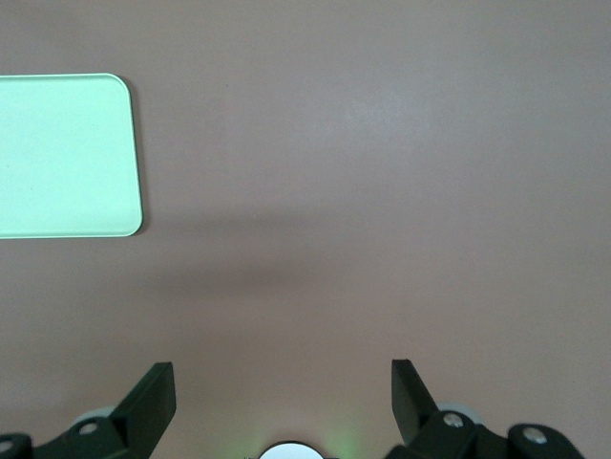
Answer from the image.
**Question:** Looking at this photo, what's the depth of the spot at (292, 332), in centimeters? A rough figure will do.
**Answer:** Approximately 68 centimeters

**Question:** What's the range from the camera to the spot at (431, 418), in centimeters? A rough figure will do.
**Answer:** Approximately 11 centimeters

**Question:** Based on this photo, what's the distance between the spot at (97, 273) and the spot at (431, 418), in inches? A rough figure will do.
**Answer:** Approximately 27 inches

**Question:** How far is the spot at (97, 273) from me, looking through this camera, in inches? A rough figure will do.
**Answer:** Approximately 26 inches

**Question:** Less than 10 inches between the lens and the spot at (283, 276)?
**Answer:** No

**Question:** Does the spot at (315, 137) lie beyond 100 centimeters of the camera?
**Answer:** No

